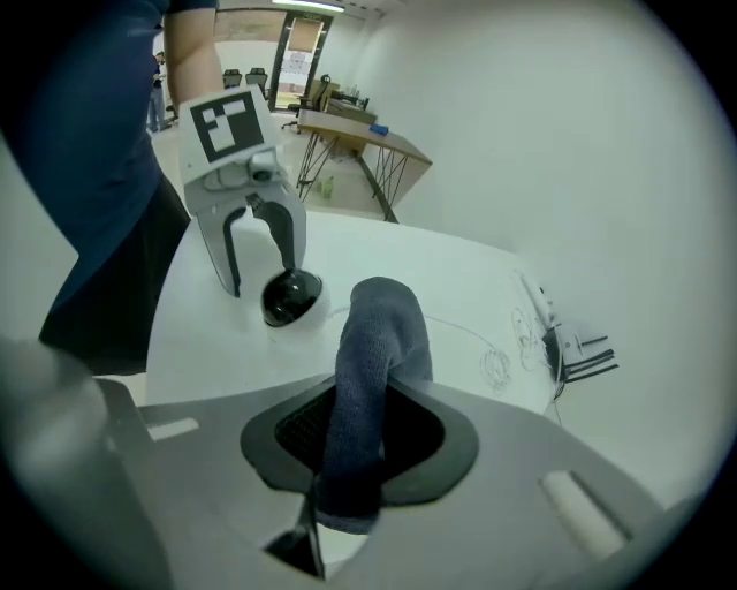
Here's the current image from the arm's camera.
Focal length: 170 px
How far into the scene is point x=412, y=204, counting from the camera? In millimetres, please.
about 1360 mm
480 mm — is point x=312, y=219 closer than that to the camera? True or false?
true
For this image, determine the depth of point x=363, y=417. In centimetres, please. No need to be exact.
about 8 cm
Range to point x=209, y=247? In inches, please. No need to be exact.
about 5 in
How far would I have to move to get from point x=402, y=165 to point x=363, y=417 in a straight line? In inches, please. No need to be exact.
about 71 in
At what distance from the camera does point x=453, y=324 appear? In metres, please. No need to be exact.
about 0.33 m
